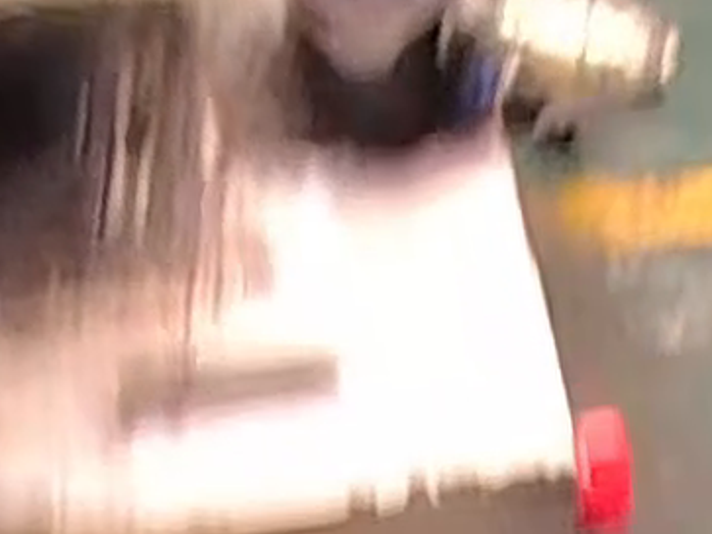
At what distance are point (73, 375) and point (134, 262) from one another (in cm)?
5.9

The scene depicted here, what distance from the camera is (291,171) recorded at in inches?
24.57

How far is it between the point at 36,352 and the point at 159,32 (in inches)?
8.27

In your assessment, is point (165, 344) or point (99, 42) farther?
point (99, 42)

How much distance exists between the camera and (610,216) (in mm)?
1834

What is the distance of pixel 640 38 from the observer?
57.8cm

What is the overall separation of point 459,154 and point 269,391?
13.6 centimetres

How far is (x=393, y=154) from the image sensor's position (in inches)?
25.28

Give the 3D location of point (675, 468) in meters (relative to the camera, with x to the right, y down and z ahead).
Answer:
(0.346, 0.218, 1.627)

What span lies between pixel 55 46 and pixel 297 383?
233 mm

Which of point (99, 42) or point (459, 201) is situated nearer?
point (459, 201)

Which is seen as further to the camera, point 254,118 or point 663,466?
point 663,466

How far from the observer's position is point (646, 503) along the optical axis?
1606 mm

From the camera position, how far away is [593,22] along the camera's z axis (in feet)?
1.906

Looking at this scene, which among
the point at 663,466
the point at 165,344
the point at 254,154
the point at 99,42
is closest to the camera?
the point at 165,344

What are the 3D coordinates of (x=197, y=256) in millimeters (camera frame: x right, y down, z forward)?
(-61, -4, 604)

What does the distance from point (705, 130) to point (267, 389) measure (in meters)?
1.505

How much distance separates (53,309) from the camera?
588 mm

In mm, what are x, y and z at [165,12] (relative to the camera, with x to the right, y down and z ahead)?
(-87, -117, 726)

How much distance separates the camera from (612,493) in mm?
621

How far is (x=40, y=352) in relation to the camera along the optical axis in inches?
22.60

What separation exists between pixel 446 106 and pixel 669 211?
126.7cm

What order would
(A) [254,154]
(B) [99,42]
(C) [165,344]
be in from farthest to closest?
(B) [99,42]
(A) [254,154]
(C) [165,344]
